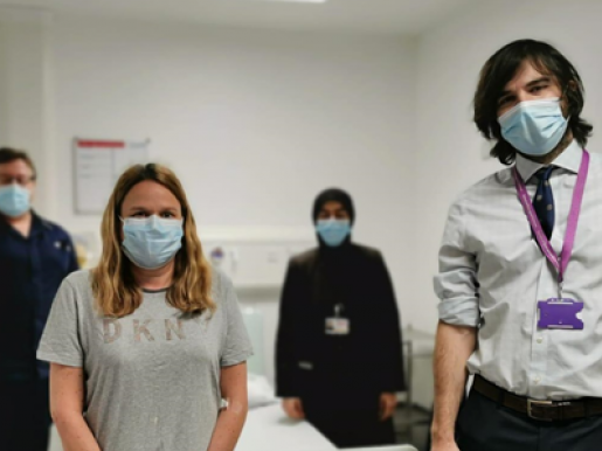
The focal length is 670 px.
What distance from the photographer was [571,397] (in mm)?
1459

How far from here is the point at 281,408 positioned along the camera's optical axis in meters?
3.03

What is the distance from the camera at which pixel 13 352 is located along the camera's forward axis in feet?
8.89

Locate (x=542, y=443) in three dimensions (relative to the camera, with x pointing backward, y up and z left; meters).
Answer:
(-1.47, -0.48, -0.53)

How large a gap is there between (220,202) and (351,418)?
1.52 meters

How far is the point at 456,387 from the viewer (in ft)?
5.30

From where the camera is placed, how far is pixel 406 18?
381 centimetres

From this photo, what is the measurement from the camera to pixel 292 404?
2.90m

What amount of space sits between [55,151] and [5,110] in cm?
32

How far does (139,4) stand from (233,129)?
846 mm

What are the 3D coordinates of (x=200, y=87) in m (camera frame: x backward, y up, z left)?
(-3.85, 0.79, 0.58)

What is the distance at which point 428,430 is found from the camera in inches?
129

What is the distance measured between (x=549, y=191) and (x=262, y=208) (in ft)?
8.28

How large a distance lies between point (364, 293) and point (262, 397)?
0.67 m

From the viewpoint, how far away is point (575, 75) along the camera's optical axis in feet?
5.29

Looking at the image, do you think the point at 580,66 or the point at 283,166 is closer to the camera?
the point at 580,66

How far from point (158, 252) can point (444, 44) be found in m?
2.71

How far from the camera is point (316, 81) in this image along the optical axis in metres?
4.02

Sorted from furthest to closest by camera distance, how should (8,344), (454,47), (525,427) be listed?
(454,47)
(8,344)
(525,427)

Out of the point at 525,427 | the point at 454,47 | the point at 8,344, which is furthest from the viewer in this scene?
the point at 454,47

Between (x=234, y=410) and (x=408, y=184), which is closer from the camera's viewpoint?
(x=234, y=410)

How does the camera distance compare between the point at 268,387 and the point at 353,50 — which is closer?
the point at 268,387

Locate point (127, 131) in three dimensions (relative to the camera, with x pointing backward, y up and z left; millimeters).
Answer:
(-3757, 527, 969)
